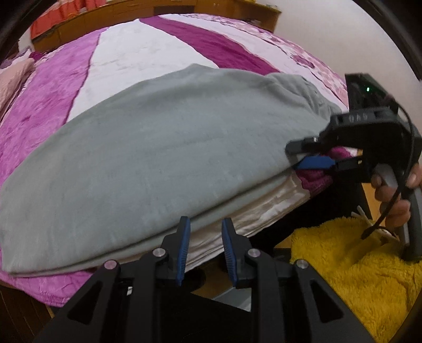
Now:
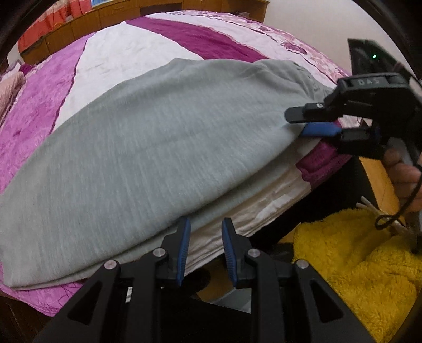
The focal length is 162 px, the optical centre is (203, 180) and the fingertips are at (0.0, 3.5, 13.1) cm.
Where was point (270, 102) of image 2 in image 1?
[279, 114]
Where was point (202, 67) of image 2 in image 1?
[219, 75]
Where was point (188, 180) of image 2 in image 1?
[205, 180]
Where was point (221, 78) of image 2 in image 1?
[235, 88]
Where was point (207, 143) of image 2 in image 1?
[222, 148]
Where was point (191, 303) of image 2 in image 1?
[191, 303]
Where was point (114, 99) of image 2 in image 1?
[135, 96]
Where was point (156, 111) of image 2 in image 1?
[176, 113]
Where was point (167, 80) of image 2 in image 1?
[186, 85]
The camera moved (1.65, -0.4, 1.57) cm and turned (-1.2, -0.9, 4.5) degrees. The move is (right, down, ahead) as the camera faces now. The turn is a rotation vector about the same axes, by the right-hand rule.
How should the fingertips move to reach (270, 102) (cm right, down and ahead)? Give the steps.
In image 1: (279, 114)
Lens distortion: too large to triangulate
Depth by eye ≈ 19.0 cm
Right of the camera ≈ 9.2 cm
Down from the camera ≈ -10.7 cm
From the fingertips = (right, down, depth) − fingertips = (9.2, -10.7, 19.0) − (0.0, 3.5, 13.1) = (9.2, -14.2, 5.9) cm
If I closed now, would that point be between the fingertips? no
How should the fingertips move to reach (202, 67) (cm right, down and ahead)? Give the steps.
In image 1: (219, 75)
Lens distortion: too large to triangulate
Depth by eye ≈ 18.7 cm
Right of the camera ≈ -0.1 cm
Down from the camera ≈ -15.9 cm
From the fingertips = (right, down, depth) − fingertips = (-0.1, -15.9, 18.7) − (0.0, 3.5, 13.1) = (-0.1, -19.4, 5.6) cm
If I closed now, would that point be between the fingertips? no
